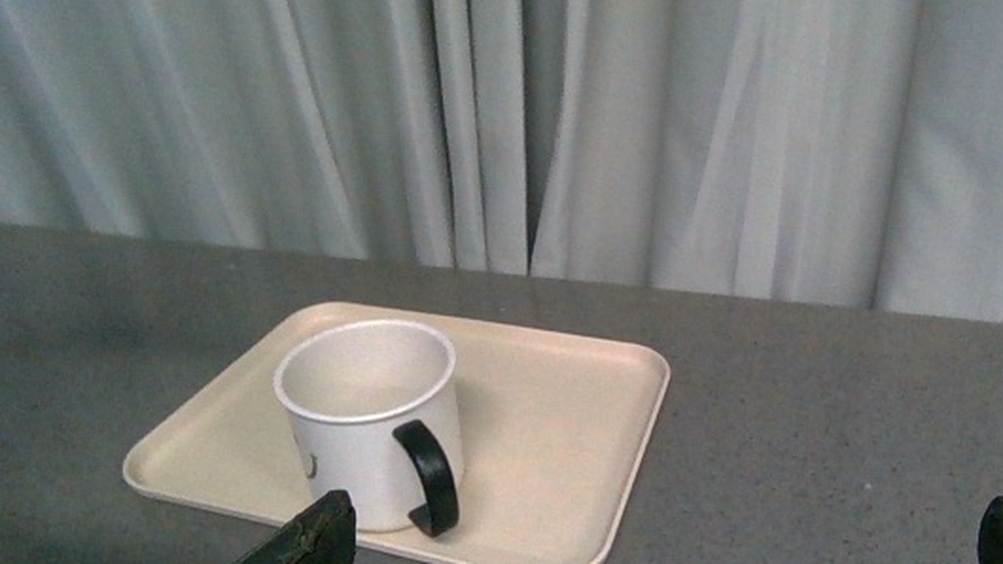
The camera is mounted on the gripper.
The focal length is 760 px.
Operator: Judging by the image, how wide do you think the mug is (inches)?
Robot: 3.3
Operator: how long is the mug
Give it in inches.
Robot: 4.7
Operator: Identify whichever of the plate and the mug lies farther from the camera.
Robot: plate
Operator: Can you tell how far the handle is from the camera (inches)?
Robot: 14.5
